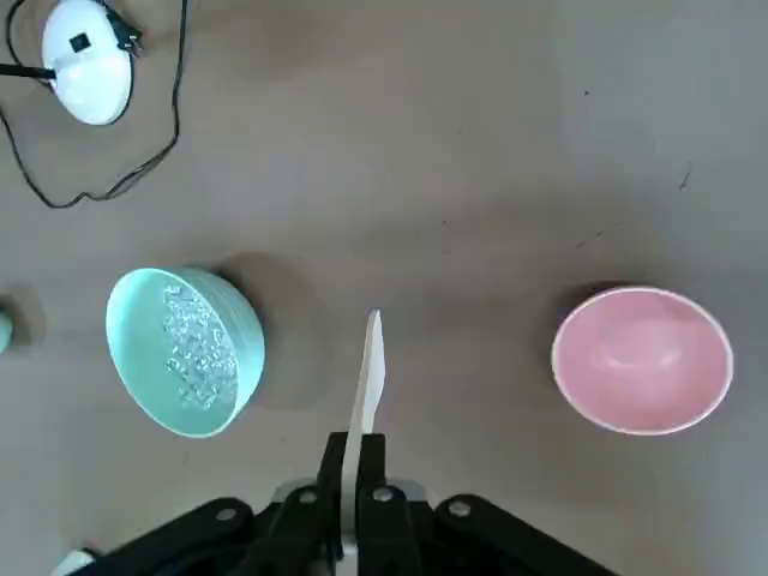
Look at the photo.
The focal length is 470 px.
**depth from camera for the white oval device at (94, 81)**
53.3 centimeters

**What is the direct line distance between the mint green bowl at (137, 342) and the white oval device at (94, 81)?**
31.0 centimeters

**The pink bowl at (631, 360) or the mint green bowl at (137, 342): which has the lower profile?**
The pink bowl

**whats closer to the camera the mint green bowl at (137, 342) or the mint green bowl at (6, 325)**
The mint green bowl at (137, 342)

